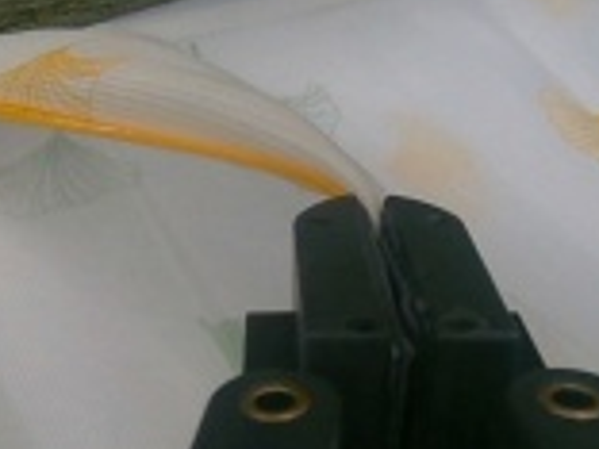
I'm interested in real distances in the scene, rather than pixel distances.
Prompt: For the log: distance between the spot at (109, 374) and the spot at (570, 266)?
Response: ~0.146 m.

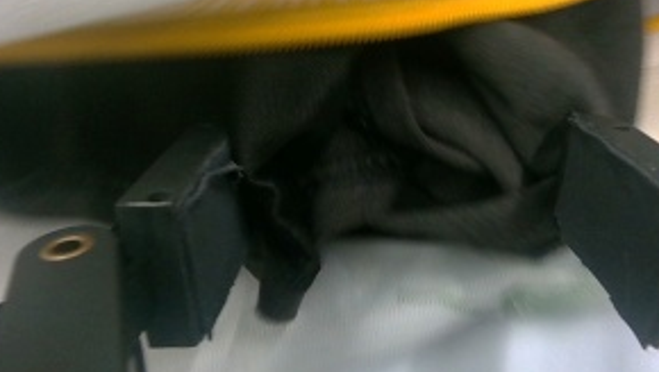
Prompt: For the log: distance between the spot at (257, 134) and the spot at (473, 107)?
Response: ~0.053 m.

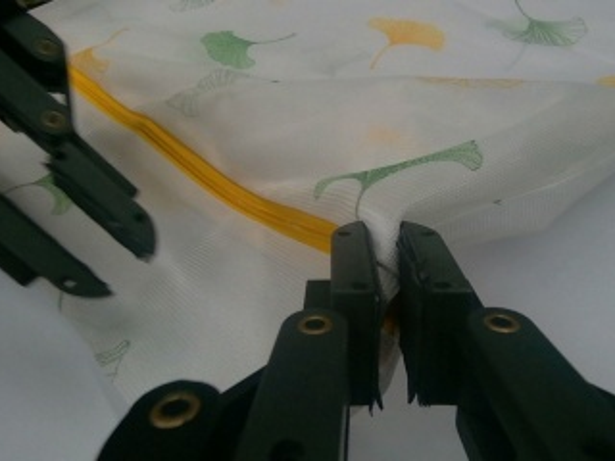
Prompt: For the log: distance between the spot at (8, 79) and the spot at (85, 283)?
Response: ~0.064 m.

